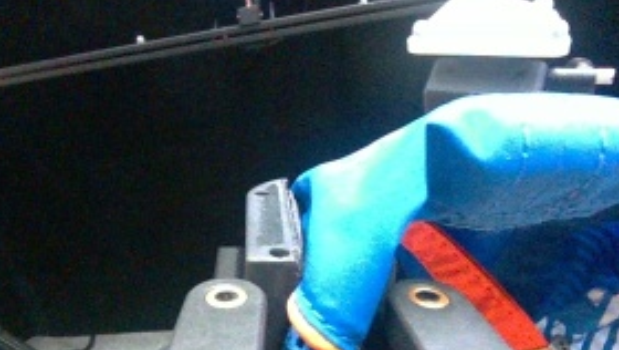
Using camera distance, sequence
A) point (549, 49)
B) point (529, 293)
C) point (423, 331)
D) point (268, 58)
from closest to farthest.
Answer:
point (423, 331) < point (529, 293) < point (549, 49) < point (268, 58)

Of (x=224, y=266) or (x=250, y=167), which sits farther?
(x=250, y=167)

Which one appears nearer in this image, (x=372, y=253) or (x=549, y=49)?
(x=372, y=253)

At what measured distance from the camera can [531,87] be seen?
19.6cm

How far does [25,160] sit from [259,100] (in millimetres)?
686

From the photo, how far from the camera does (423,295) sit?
0.251ft

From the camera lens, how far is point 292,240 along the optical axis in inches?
3.28

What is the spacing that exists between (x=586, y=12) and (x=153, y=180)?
1079 millimetres

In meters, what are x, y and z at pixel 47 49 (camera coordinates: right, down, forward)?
(-0.683, -0.328, 1.202)

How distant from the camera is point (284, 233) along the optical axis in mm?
85

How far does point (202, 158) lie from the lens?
1.272 metres

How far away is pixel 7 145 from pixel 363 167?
1.446 meters

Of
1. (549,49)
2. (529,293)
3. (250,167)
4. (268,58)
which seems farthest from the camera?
(250,167)

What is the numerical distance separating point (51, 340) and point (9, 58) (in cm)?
90.7

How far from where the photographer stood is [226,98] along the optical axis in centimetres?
121.6

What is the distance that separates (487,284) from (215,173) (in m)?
1.171

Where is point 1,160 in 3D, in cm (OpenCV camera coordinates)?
(-87.0, -4.3, 126.7)

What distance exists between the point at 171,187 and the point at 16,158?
0.447m

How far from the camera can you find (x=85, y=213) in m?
1.324

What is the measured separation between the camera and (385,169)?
0.082 m

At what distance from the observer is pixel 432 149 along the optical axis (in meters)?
0.081

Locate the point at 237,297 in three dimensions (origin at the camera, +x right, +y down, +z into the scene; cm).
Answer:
(-1.1, 1.8, 7.0)

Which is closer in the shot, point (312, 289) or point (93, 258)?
point (312, 289)
